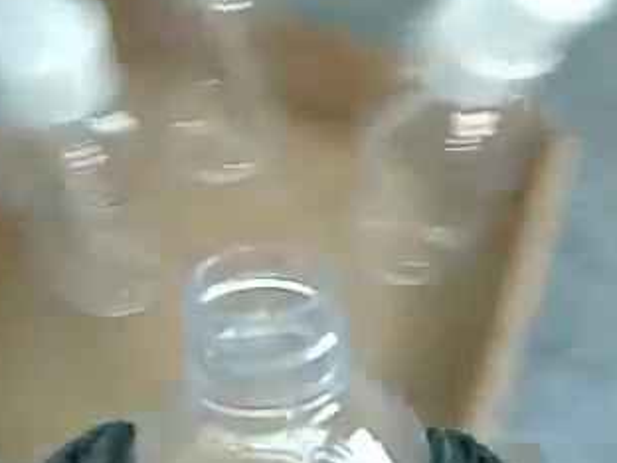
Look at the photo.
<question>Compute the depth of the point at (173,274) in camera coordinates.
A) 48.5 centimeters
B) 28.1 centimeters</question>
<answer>B</answer>
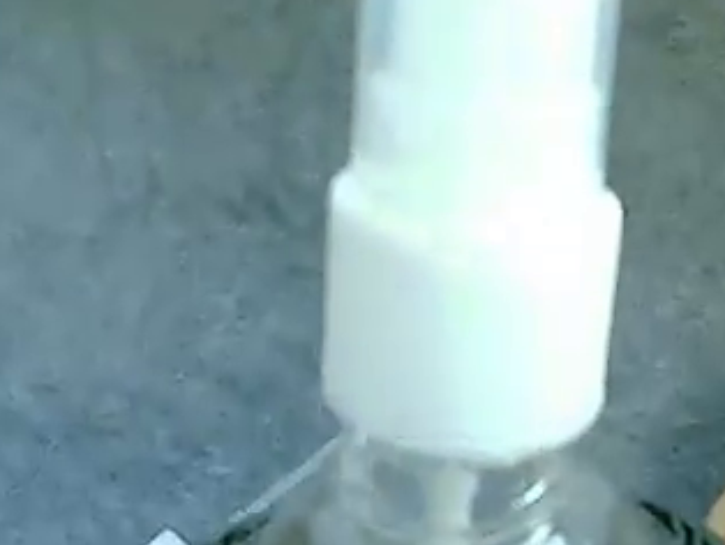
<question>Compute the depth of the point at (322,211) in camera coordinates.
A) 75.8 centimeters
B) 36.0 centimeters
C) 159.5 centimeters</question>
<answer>B</answer>
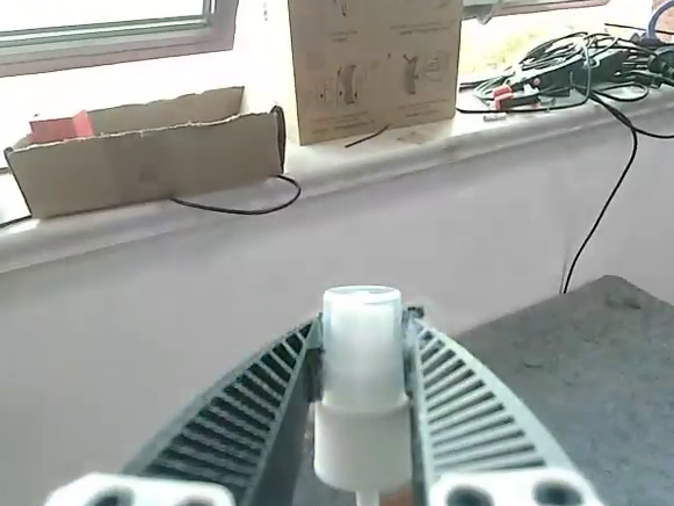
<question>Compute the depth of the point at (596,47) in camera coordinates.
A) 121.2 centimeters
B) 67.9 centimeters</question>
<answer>B</answer>
